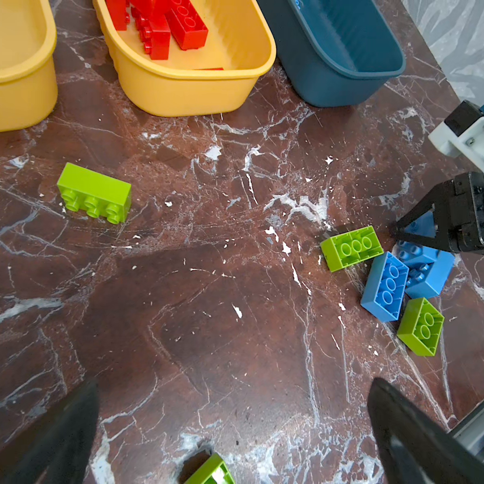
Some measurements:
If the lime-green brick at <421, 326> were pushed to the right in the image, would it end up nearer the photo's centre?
No.
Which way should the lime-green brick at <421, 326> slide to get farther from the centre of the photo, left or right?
Right.
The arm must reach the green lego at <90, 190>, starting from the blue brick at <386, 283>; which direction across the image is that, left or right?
Left.
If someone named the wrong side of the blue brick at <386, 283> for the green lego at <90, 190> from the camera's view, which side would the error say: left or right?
Right.
